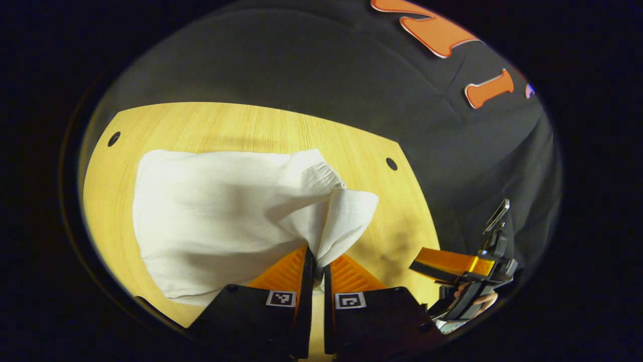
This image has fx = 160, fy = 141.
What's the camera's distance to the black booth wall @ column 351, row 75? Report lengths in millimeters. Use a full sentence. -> The black booth wall @ column 351, row 75 has a depth from the camera of 284mm.
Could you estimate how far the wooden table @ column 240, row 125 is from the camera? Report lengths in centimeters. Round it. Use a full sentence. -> The z-distance from the camera to the wooden table @ column 240, row 125 is 30cm.
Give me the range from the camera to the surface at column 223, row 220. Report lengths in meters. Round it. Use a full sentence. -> In this image, the depth of the surface at column 223, row 220 is roughly 0.16m.
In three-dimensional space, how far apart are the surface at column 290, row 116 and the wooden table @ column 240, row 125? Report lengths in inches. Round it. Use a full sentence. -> The straight-line distance between the surface at column 290, row 116 and the wooden table @ column 240, row 125 is 6in.
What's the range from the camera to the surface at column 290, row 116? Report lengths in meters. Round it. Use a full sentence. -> From the lens, the surface at column 290, row 116 is about 0.39m away.
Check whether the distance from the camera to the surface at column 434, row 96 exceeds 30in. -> No
